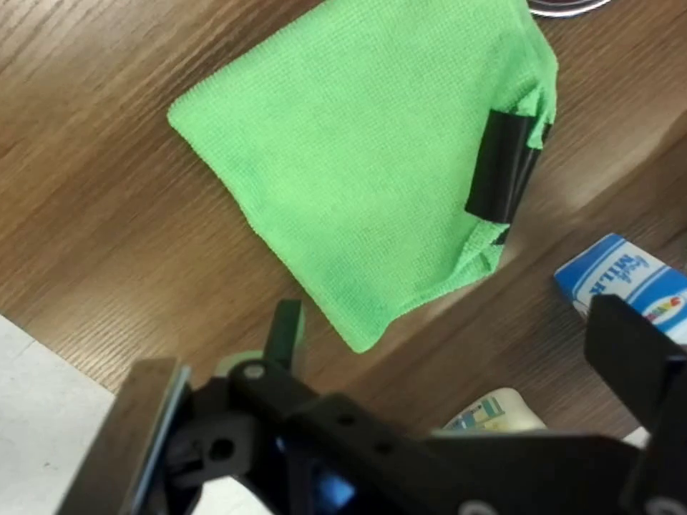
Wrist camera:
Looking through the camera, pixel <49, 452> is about 116.4 cm away.
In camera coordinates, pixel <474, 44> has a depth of 23.1 cm.
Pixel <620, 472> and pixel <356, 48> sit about 19.9 cm from each other.
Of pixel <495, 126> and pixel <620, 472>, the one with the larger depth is pixel <495, 126>.
